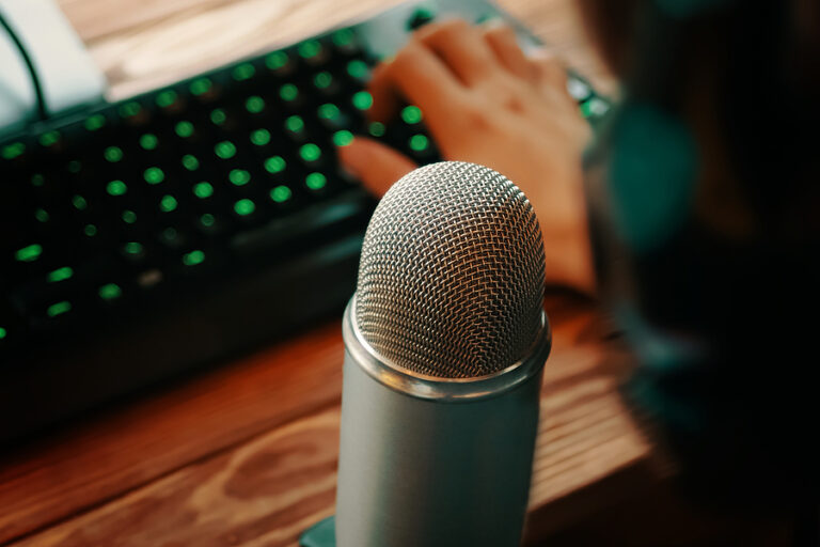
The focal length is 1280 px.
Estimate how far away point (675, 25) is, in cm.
46.0
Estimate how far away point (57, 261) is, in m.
0.513
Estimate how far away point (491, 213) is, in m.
0.361
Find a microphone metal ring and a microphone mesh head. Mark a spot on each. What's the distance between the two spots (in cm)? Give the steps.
Microphone metal ring: at (438, 383), depth ≈ 36.8 cm
Microphone mesh head: at (452, 272), depth ≈ 35.7 cm
Offset in the image plane ≈ 3.2 cm
Depth offset = 36.8 - 35.7 = 1.1 cm
Straight-line distance = √(offset in the image plane² + depth offset²) = √(3.2² + 1.1²) = 3.4 cm
